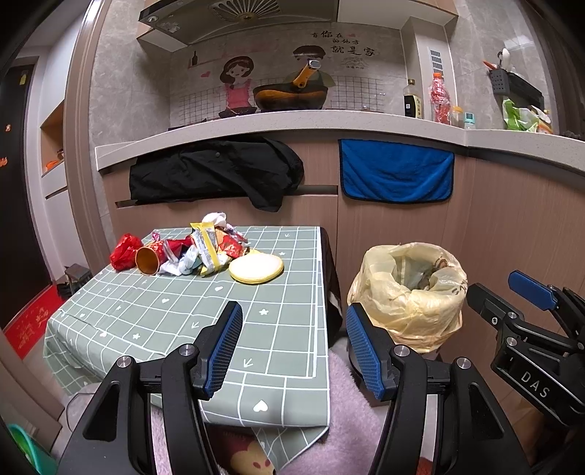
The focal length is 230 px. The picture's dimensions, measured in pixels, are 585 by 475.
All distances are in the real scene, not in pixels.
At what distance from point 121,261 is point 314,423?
1.771 feet

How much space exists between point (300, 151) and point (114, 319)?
594 millimetres

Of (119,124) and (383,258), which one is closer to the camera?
(383,258)

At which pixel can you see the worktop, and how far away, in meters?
[176,311], 0.335 meters

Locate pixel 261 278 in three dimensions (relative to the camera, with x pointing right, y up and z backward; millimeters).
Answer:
(-58, -57, -403)

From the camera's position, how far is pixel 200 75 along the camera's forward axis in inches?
37.31

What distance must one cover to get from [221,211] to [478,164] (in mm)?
804

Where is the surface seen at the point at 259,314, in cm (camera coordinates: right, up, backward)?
(-5.3, -10.4, -33.5)

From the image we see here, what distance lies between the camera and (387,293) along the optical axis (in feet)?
1.18

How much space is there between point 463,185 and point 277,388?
2.393 ft

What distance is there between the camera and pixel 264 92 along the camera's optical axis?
2.214 ft

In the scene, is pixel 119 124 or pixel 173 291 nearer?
pixel 173 291

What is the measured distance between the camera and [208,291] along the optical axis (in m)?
0.39

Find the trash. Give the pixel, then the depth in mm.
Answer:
(190, 250), 412 mm

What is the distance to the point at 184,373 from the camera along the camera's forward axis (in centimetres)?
6.2

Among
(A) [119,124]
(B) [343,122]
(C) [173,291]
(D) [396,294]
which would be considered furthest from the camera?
(A) [119,124]

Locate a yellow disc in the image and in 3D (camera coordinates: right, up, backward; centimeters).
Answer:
(256, 269), at (-7.1, -4.3, -42.7)

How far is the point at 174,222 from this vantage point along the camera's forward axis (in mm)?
717

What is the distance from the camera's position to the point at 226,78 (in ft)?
3.14

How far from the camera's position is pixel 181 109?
41.28 inches
